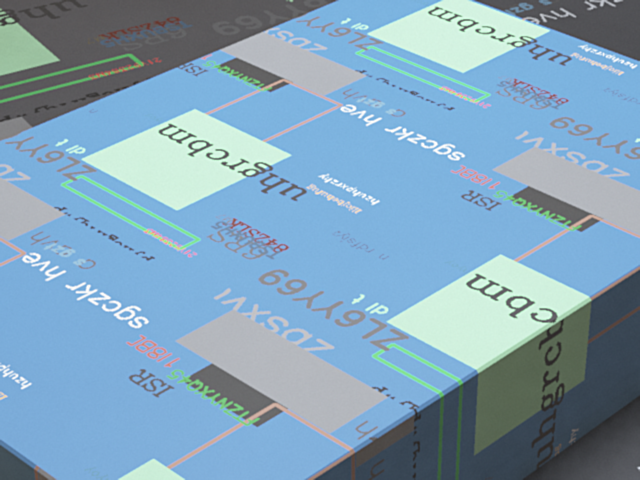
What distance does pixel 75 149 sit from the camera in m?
0.58

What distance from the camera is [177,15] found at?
31.21 inches

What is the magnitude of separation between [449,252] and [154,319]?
9.1 cm

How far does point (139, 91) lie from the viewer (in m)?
0.61

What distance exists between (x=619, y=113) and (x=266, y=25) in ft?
0.75

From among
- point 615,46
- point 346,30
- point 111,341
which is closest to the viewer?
point 111,341

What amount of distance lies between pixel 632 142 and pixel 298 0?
0.26m

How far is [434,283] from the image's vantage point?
50.8 centimetres

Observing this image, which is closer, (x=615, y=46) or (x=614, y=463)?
(x=614, y=463)

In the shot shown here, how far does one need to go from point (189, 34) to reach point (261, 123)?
0.19m

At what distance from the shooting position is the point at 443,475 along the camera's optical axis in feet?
1.57

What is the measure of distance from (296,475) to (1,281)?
4.86 inches

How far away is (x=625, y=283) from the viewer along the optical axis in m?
0.51

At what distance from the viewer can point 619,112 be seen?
0.60m

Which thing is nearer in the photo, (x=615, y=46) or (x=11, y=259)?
(x=11, y=259)

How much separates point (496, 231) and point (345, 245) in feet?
0.15

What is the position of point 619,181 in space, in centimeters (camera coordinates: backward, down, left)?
(-55.9, -1.8, -9.4)

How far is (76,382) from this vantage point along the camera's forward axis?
46.8cm

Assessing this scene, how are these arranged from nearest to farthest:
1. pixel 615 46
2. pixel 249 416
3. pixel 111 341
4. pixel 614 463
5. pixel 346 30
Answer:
pixel 249 416
pixel 111 341
pixel 614 463
pixel 346 30
pixel 615 46

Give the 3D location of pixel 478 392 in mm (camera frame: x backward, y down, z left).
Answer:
(-476, 41, -43)

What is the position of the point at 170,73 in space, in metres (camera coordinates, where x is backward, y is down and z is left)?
(-0.626, -0.059, 0.053)

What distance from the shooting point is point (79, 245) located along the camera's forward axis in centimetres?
52.7
